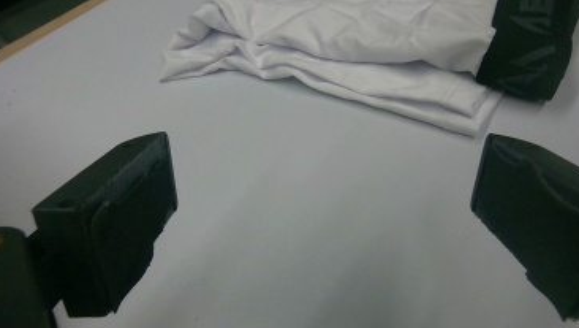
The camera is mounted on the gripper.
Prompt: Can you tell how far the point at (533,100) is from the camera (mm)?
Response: About 170 mm

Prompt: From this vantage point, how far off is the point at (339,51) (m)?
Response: About 0.219 m

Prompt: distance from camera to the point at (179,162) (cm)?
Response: About 19.8 cm

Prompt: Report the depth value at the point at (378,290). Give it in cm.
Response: About 13.0 cm

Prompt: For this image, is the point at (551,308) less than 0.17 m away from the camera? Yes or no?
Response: Yes

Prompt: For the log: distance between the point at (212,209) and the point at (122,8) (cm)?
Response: About 30.5 cm

